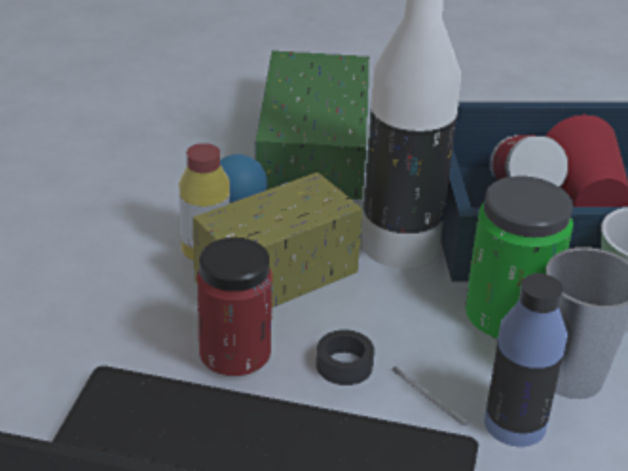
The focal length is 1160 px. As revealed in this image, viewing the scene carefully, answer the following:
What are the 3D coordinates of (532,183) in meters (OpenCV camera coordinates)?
(0.184, -0.044, 0.972)

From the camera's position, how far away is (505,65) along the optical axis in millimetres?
1411

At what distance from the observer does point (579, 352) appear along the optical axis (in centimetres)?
91.2

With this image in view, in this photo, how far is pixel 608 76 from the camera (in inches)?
55.02

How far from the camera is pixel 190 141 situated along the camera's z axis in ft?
4.085

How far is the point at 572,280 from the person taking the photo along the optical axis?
3.110 ft

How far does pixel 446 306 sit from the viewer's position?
3.407 feet

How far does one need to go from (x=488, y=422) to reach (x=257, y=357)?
0.193 m

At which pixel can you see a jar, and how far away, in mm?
(515, 244), 936 mm

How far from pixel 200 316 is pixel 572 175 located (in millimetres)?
405

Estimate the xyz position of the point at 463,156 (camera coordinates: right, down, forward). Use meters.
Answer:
(0.157, -0.082, 1.211)

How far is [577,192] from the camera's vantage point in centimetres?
110.0

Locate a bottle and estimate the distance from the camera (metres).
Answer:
(526, 363), 0.853 metres

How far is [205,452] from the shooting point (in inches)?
34.35
